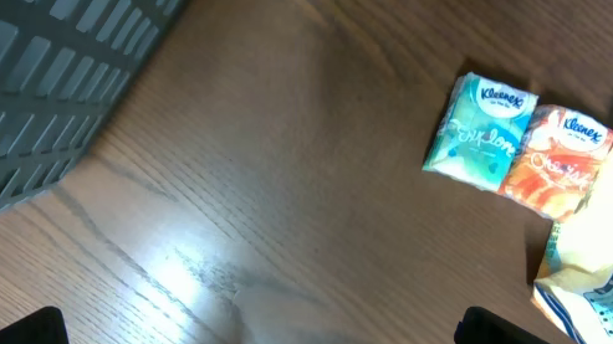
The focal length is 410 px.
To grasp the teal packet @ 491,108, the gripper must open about 0.054 m.
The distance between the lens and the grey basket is 0.152 m.
